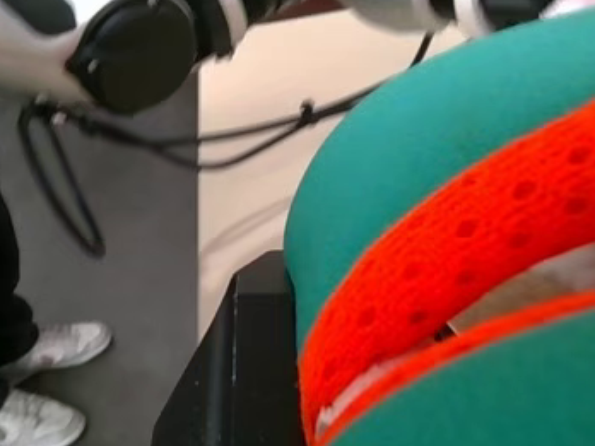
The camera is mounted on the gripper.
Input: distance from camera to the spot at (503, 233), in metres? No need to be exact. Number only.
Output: 0.06
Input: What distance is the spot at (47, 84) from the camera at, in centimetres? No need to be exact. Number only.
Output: 29
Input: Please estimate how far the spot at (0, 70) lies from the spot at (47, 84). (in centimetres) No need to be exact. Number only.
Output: 2
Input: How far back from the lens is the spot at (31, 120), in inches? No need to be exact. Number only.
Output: 12
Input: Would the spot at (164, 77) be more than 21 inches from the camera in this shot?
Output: nope
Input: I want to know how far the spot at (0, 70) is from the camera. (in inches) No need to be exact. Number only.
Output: 11
